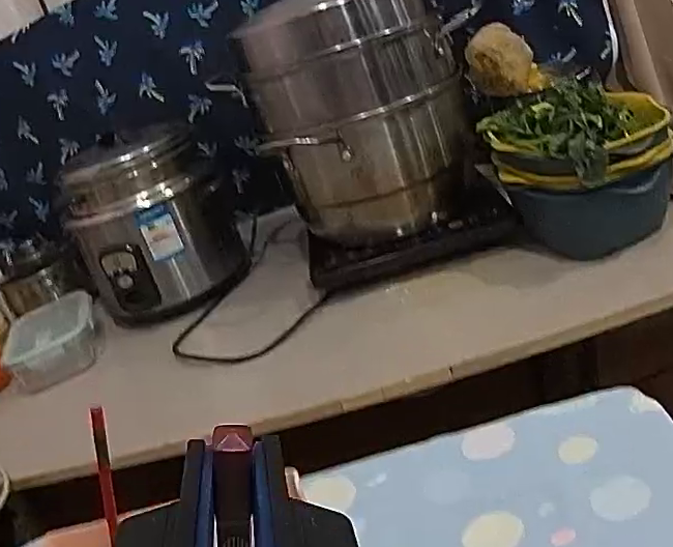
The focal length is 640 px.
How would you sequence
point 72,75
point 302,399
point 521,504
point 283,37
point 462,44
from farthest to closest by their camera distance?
point 72,75 → point 462,44 → point 283,37 → point 302,399 → point 521,504

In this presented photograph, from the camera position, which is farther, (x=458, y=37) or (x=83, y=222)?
(x=458, y=37)

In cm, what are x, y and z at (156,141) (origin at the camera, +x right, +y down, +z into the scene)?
(-25.4, -19.2, 88.3)

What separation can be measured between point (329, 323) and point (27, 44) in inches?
30.12

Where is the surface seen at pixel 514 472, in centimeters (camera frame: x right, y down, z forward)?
(15.3, 16.4, 50.9)

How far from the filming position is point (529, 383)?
0.79 m

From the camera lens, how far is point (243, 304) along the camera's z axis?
0.92m

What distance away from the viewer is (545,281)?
0.72 metres

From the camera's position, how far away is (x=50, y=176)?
114.3cm

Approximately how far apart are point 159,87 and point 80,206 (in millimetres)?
307

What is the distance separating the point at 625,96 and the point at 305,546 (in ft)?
2.70

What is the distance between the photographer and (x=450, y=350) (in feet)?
2.15

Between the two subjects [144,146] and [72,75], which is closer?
[144,146]

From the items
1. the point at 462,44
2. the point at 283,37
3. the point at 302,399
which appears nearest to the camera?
the point at 302,399

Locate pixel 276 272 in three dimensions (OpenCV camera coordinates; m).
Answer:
(-0.090, -0.001, 0.976)

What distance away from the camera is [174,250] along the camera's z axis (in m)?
0.90

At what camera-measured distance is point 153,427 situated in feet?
2.25

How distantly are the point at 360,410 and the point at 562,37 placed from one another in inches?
27.55

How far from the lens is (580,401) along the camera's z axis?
0.56 m

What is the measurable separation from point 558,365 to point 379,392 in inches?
11.55

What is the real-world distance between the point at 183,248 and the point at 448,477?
537 millimetres

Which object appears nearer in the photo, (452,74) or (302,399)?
(302,399)

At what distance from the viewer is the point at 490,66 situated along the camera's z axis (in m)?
0.85
